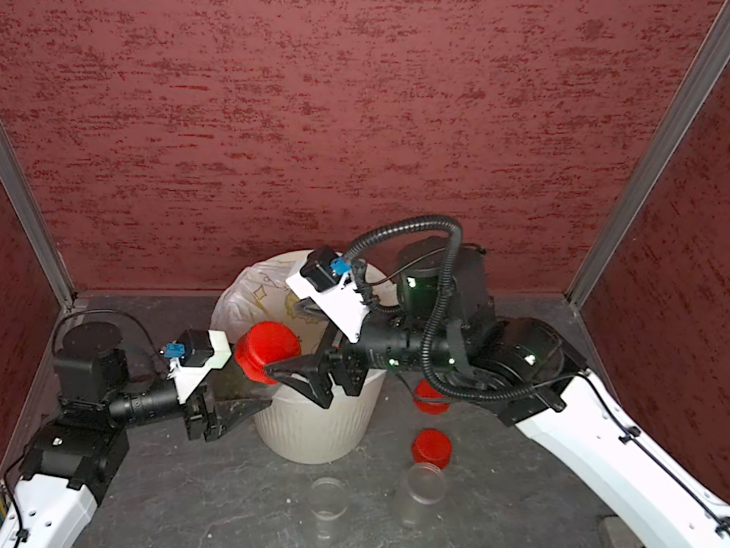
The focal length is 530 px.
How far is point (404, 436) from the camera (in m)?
1.01
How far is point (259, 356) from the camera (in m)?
0.57
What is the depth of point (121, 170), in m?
1.02
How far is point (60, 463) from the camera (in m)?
0.51
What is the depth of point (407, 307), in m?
0.47
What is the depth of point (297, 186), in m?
1.04
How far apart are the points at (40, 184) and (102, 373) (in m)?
0.69
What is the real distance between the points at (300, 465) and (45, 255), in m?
0.71
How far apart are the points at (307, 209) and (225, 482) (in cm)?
55.8
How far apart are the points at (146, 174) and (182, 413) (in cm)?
60.5
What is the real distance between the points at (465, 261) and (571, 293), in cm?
96.5
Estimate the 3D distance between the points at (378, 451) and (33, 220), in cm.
82.6
